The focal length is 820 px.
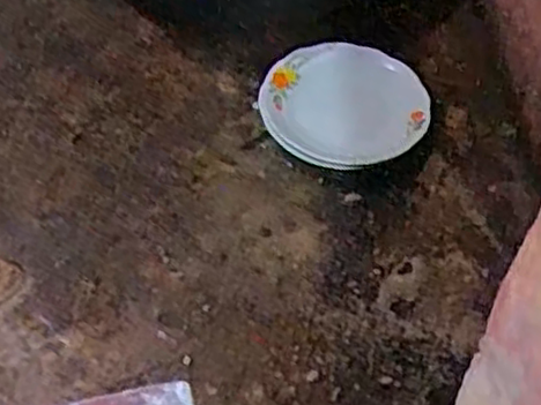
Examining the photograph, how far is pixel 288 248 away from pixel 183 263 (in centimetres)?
11.8

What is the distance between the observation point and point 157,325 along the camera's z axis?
842 millimetres

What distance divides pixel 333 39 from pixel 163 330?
484 mm

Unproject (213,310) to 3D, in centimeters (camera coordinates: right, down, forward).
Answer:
(-6.0, 11.4, 86.2)

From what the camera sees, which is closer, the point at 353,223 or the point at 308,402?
the point at 308,402

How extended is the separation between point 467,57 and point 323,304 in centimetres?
39.6

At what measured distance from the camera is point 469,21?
1077mm

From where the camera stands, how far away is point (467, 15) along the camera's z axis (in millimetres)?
1080

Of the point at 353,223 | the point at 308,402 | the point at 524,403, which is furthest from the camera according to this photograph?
the point at 353,223

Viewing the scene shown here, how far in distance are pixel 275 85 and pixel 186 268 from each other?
0.921 ft

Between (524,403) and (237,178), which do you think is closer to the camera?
(524,403)

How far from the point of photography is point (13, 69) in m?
0.949

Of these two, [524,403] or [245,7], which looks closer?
[524,403]

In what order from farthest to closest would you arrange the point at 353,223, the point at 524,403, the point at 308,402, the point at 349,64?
the point at 349,64
the point at 353,223
the point at 308,402
the point at 524,403

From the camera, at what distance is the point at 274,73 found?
41.32 inches

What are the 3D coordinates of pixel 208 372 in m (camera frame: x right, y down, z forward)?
(-0.060, 0.166, 0.805)

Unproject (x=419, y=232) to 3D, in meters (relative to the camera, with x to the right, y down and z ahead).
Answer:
(0.173, 0.035, 0.944)

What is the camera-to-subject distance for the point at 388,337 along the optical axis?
0.849 metres

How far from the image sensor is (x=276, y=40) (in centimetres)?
109.9

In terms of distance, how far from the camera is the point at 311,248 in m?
0.925

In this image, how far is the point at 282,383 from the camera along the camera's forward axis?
807mm

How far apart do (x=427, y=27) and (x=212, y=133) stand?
326mm

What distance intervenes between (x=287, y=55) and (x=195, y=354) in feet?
1.429
